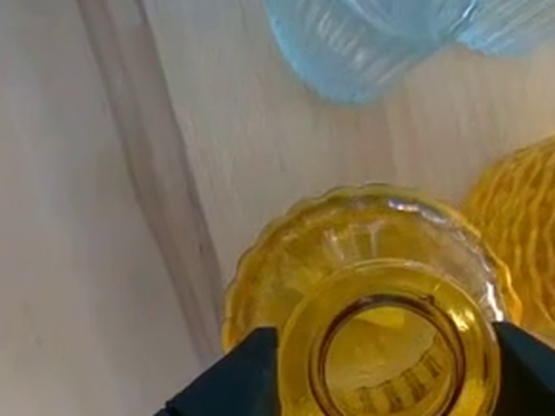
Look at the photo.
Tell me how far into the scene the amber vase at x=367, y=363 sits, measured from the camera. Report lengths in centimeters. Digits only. 10.2
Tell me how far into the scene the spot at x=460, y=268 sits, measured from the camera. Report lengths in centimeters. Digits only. 11.1
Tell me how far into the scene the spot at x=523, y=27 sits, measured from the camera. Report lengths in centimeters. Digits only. 19.2
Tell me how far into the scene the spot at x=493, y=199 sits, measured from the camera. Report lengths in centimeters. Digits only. 17.8
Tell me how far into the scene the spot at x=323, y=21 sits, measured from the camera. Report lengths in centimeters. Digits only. 19.6
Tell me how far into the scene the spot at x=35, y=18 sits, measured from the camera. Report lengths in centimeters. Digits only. 23.2
